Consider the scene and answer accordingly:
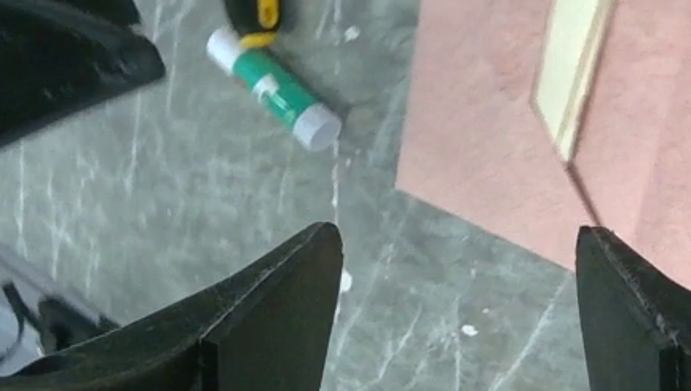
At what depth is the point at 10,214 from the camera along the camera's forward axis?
0.664 meters

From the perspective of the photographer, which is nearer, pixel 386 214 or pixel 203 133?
pixel 386 214

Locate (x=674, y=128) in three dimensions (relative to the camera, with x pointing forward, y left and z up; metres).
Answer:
(0.216, -0.110, 0.022)

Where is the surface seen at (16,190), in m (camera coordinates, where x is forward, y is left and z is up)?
(0.643, 0.269, 0.006)

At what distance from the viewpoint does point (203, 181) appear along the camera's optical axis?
0.433 meters

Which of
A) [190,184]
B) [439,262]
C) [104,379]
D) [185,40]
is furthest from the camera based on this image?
[190,184]

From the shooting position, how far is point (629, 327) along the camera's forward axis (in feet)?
0.291

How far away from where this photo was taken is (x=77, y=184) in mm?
556

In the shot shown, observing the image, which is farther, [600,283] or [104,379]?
[600,283]

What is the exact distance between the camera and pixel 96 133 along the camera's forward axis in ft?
1.681

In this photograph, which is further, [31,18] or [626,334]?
[31,18]

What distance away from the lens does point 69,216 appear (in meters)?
0.580

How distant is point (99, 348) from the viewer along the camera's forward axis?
92 millimetres

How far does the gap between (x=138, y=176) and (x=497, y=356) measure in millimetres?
285

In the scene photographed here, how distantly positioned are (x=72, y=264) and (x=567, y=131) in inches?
18.33

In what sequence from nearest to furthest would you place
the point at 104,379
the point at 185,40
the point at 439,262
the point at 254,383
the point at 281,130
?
the point at 104,379 → the point at 254,383 → the point at 439,262 → the point at 281,130 → the point at 185,40

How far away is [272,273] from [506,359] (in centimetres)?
20.8

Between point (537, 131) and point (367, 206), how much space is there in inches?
4.16

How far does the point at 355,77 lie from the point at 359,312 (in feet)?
0.396

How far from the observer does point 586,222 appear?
25.1 cm

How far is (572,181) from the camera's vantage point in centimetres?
25.0

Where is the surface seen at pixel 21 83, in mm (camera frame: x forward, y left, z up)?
(204, 85, 30)

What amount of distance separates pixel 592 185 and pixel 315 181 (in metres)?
0.156
